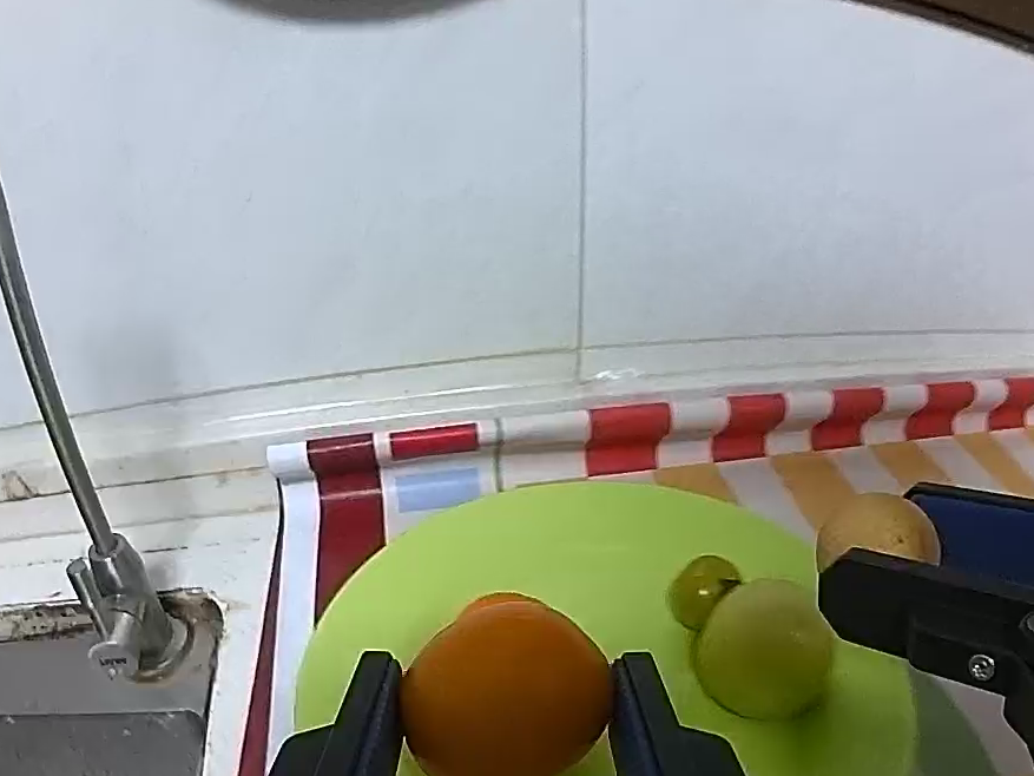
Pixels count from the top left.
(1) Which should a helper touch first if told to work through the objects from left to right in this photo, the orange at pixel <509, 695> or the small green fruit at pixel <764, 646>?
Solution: The orange
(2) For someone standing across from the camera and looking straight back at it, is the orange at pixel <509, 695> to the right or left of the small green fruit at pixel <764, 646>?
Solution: Right
